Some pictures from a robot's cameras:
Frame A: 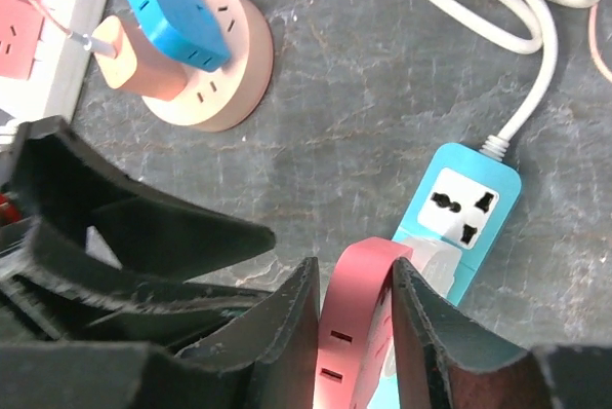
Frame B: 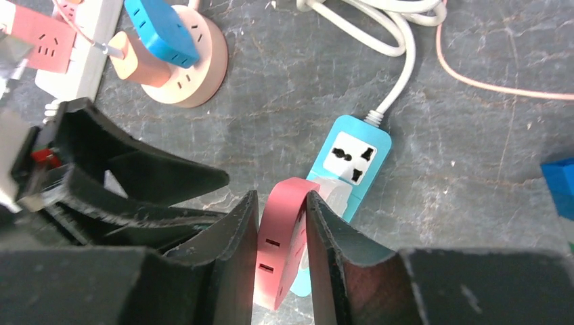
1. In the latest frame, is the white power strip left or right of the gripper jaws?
Left.
